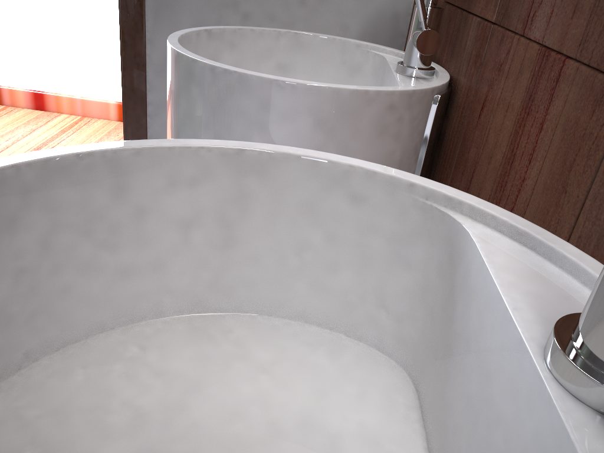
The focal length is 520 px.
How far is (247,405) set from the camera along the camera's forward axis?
14.7 inches

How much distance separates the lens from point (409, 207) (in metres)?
0.38

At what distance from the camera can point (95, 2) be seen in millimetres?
2699

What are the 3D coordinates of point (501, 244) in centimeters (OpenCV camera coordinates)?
(12, 1, 33)

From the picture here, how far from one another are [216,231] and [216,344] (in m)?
0.09

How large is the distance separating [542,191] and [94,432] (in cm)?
37

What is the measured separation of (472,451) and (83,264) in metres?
0.29

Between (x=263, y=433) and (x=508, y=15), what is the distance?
1.59ft

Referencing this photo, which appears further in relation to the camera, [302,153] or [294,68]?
[294,68]

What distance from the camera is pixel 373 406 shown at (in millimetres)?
386

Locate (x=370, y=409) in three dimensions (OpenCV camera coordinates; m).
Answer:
(0.05, 0.13, 0.38)

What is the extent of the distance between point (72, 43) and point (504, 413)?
306 cm

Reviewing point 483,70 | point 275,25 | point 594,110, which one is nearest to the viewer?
point 594,110

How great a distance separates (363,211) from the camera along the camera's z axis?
399mm

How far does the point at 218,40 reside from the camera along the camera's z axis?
0.88 metres

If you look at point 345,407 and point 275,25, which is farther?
point 275,25

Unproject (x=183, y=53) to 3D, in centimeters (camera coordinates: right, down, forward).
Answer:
(-15, -22, 66)

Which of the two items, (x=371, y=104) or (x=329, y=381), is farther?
(x=371, y=104)

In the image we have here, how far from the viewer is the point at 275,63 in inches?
38.1

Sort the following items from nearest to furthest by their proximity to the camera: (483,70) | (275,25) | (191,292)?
1. (191,292)
2. (483,70)
3. (275,25)

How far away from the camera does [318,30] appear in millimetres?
1207

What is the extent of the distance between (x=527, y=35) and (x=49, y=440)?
52cm

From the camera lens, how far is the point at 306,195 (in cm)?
41
